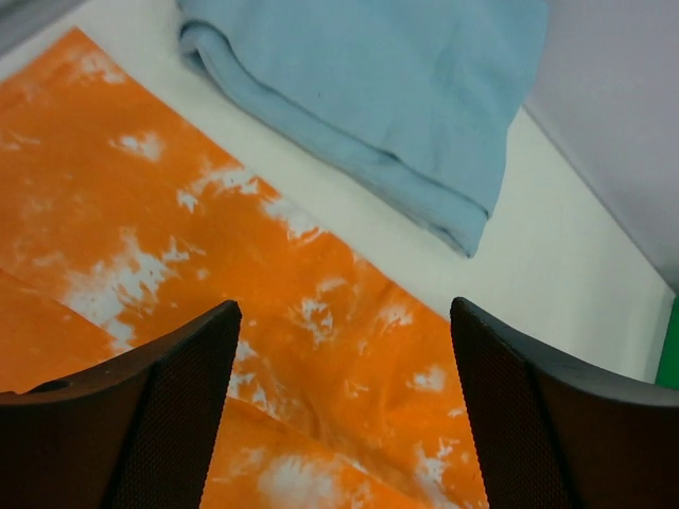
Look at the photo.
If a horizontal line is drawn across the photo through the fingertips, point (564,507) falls below it.
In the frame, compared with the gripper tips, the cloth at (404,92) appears higher.
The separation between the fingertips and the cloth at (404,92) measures 12in.
